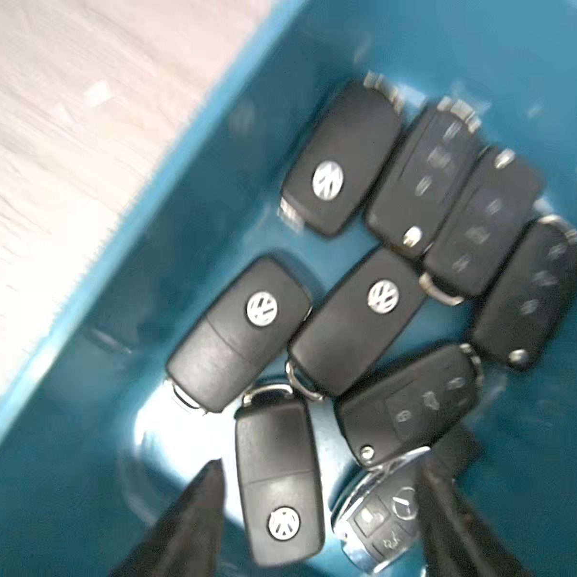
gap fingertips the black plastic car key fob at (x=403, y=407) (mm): 48
